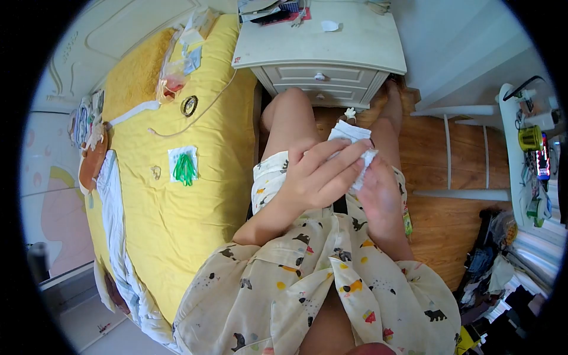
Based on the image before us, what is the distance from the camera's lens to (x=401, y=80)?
770 mm

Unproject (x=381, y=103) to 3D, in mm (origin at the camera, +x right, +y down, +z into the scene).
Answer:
(481, -465, 885)

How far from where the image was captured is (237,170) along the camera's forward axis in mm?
613

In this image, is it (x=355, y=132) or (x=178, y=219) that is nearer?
(x=355, y=132)

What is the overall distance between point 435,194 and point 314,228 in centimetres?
93.8

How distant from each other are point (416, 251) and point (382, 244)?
0.877 metres

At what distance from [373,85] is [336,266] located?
0.650 metres

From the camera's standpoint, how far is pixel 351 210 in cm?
38.0

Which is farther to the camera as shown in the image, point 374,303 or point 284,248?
point 284,248

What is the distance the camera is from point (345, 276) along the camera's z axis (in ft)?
0.662

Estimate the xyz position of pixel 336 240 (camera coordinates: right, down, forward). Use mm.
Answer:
(62, 87, 269)

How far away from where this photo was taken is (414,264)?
0.828ft

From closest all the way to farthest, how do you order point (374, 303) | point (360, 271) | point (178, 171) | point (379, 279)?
point (374, 303), point (379, 279), point (360, 271), point (178, 171)

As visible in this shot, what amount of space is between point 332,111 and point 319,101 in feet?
0.696

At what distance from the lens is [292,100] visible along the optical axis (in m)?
0.508

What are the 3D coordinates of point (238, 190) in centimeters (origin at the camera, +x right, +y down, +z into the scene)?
(-20.8, 1.8, 61.8)

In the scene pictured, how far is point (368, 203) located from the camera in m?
0.262

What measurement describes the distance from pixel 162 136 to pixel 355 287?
0.719m

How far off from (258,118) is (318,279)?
2.421 feet

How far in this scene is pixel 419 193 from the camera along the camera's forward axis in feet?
2.873

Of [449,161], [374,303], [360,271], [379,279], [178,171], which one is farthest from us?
[449,161]

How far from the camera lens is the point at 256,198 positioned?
19.04 inches

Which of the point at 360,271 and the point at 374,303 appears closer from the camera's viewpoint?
the point at 374,303
